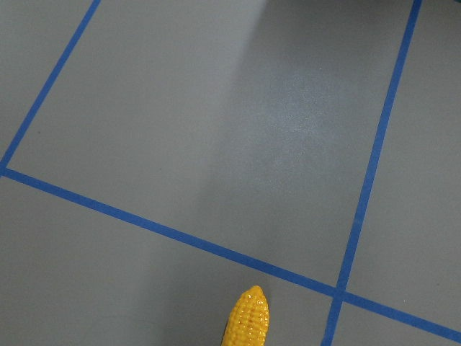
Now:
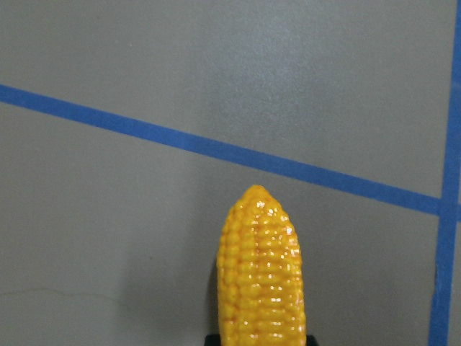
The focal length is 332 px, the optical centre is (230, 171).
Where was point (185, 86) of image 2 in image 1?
[203, 212]
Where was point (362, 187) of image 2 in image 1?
[293, 277]
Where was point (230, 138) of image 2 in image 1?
[225, 244]
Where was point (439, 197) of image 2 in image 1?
[335, 286]
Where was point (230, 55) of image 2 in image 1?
[229, 194]
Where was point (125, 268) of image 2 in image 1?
[166, 309]
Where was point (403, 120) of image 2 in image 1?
[321, 240]
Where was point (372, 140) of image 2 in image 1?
[301, 251]
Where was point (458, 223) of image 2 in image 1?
[343, 302]
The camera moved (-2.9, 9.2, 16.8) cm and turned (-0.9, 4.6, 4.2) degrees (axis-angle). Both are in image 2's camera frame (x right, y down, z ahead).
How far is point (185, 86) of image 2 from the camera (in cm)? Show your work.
Match in image 1: (203, 212)
Lens distortion: small
With the camera's turn undone = (203, 212) rotated by (0.9, -4.6, -4.2) degrees = (179, 210)
Parallax in y = 210 - 86 = 124 px
Pixels from centre = 210 - 171 = 39 px
Depth = (focal length * move down - pixels from centre * move ahead) / parallax = (332 * 9.2 - 39 * 16.8) / 124 = (3054.4 - 655.2) / 124 = 2399.2 / 124 = 19.3 cm
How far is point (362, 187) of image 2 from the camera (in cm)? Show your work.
Match in image 1: (293, 277)
Lens distortion: small
With the camera's turn undone = (293, 277) rotated by (0.9, -4.6, -4.2) degrees = (273, 266)
Parallax in x = 273 - 362 = -89 px
Pixels from centre = 273 - 230 = 43 px
Depth = (focal length * move right - pixels from centre * move ahead) / parallax = (332 * (-2.9) - 43 * 16.8) / (-89) = (-962.8 - 722.4) / (-89) = -1685.2 / (-89) = 18.9 cm
